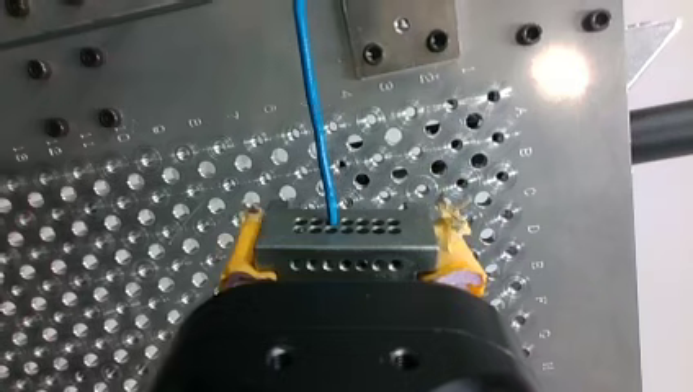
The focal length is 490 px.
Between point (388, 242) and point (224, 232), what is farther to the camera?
point (224, 232)

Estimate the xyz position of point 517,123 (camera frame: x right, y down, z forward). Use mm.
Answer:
(85, -39, 243)

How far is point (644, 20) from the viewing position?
256 mm

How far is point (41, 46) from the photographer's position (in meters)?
0.25

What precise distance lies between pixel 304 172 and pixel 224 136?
46mm

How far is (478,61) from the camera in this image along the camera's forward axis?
9.31 inches

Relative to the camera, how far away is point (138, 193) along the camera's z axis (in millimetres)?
268

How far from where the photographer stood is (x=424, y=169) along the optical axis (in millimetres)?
252

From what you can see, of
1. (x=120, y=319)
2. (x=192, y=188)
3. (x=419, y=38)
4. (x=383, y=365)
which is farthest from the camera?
(x=120, y=319)

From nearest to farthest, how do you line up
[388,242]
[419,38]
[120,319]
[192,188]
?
1. [388,242]
2. [419,38]
3. [192,188]
4. [120,319]

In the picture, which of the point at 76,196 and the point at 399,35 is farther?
the point at 76,196

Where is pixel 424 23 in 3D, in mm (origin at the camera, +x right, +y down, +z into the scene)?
(37, -84, 231)

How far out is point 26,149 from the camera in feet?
0.88

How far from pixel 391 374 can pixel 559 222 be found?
212 mm

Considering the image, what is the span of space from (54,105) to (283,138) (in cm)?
12.3

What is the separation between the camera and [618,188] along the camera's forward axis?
0.25m

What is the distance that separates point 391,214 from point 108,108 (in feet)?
0.65

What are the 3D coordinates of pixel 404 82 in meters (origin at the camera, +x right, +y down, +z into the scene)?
(0.029, -0.059, 0.242)

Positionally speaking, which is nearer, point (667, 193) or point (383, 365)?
point (383, 365)

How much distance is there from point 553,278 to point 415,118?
11.3 centimetres

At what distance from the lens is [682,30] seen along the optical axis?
26.0 cm

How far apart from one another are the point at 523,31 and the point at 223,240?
0.19 metres

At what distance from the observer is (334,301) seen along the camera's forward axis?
3.27 inches
